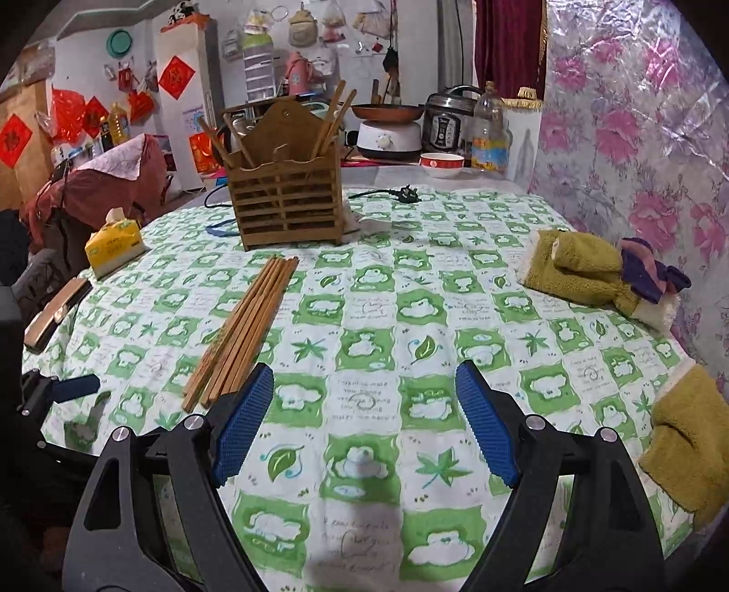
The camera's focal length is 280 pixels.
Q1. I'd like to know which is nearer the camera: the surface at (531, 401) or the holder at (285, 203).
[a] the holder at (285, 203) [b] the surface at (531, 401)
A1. [b] the surface at (531, 401)

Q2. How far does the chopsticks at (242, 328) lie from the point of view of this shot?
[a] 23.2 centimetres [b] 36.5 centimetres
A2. [a] 23.2 centimetres

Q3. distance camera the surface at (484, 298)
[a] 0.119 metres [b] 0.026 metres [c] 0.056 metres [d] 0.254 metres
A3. [d] 0.254 metres

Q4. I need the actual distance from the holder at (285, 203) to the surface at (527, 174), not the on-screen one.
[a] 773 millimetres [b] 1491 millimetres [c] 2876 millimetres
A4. [a] 773 millimetres

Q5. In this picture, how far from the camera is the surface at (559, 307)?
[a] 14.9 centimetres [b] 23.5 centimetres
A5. [b] 23.5 centimetres

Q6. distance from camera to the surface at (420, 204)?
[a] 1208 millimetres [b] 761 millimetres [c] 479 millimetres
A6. [c] 479 millimetres

